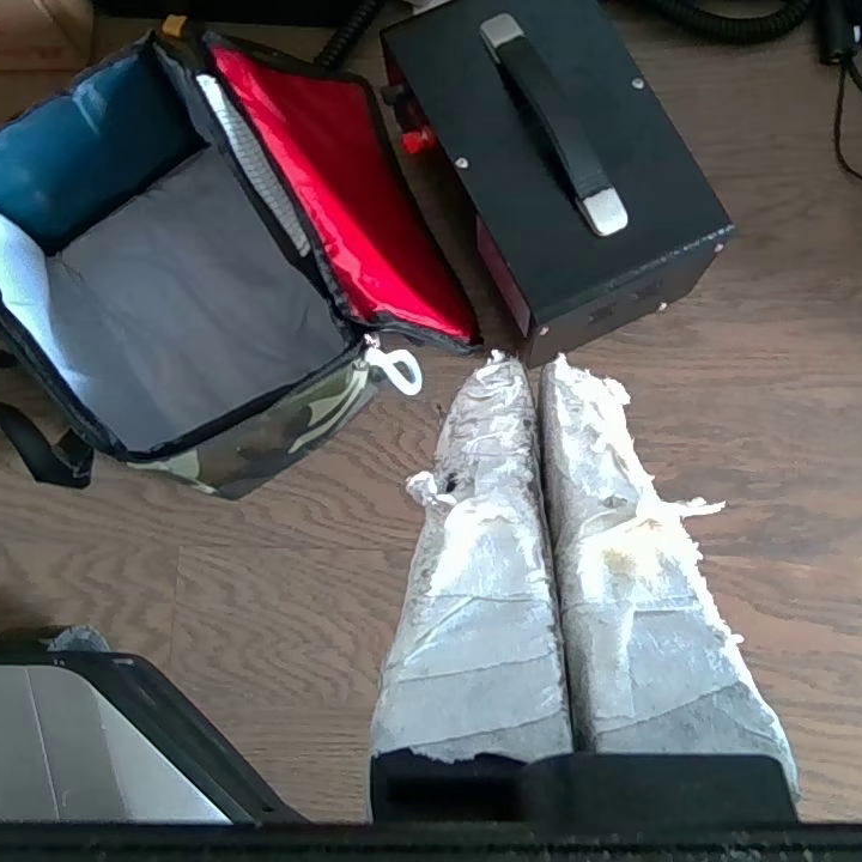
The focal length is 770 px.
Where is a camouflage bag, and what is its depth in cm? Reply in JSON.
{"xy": [200, 247], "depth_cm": 72.0}
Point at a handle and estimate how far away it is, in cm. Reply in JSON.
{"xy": [514, 52], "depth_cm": 58.5}
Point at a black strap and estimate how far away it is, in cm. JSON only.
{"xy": [72, 456], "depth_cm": 58.6}
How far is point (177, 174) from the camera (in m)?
0.73
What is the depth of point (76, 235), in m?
0.73
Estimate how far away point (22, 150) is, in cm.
59.7
